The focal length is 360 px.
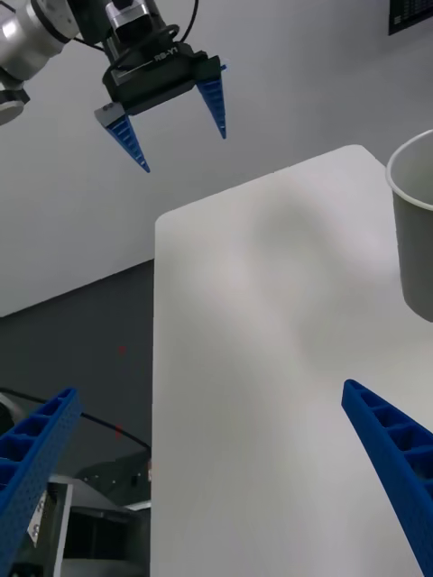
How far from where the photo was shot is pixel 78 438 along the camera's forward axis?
147.3 centimetres

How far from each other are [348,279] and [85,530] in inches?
28.27

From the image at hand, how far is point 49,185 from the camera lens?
1729mm

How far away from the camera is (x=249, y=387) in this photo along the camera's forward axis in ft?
1.856

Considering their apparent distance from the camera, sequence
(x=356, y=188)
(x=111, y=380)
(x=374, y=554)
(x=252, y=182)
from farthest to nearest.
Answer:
(x=111, y=380) → (x=252, y=182) → (x=356, y=188) → (x=374, y=554)

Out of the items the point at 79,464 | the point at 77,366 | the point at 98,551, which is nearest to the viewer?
the point at 98,551

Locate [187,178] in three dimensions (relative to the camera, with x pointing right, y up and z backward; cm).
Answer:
(-13.4, 57.7, -181.8)

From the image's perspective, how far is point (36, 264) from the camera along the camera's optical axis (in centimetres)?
202.9

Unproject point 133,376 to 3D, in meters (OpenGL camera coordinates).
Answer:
(-0.363, -0.385, -1.605)

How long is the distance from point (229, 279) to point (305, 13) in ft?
4.378

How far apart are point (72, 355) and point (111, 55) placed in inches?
64.23

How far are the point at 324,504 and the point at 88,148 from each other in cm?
168.7

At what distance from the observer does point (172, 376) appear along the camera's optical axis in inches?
24.71

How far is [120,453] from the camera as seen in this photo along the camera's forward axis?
1.361 metres

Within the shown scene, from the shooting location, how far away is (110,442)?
141.1 centimetres

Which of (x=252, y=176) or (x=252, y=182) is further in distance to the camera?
(x=252, y=176)

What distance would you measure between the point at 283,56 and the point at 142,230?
3.538 ft

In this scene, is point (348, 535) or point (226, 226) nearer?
point (348, 535)

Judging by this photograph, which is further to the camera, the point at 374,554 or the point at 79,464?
the point at 79,464

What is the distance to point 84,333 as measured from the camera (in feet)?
6.286

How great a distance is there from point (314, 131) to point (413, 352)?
5.045 ft

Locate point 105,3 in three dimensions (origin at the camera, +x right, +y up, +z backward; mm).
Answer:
(-131, 350, -424)

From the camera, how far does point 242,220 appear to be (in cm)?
88.5
